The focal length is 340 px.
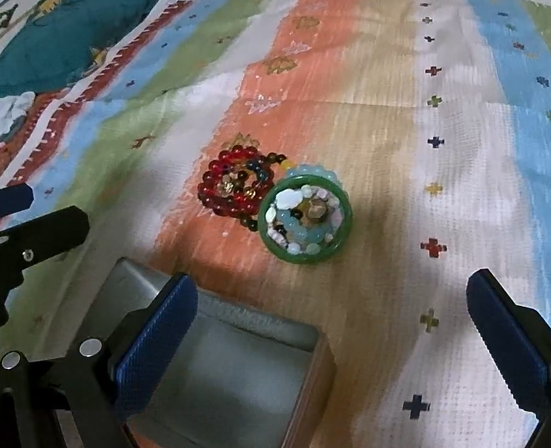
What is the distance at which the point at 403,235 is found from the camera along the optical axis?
238mm

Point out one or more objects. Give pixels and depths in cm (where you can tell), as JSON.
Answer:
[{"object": "striped cloth", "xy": [530, 183], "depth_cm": 22.7}, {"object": "green bangle", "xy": [307, 222]}, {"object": "teal pillow", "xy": [80, 12], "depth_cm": 57.8}]

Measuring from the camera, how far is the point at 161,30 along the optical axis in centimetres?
59.0

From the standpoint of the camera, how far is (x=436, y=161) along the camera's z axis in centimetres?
26.7

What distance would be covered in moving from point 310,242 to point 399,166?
0.343 feet

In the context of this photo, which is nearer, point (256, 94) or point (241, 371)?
point (241, 371)

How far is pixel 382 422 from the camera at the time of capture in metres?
0.168

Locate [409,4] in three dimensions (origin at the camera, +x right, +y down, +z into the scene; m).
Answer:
(0.213, -0.369, 0.446)

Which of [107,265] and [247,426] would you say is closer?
[247,426]

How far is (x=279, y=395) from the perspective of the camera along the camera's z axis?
13.7 centimetres

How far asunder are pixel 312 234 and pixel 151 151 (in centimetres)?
22.2

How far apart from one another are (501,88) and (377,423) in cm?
34.6

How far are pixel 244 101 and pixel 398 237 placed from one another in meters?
0.244

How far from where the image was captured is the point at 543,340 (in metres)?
0.060

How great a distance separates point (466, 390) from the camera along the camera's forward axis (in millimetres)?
164

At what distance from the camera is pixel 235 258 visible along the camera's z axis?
26.5 cm

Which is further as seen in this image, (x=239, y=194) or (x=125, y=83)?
(x=125, y=83)

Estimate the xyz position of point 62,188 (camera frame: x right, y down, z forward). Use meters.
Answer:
(-0.278, -0.035, 0.371)
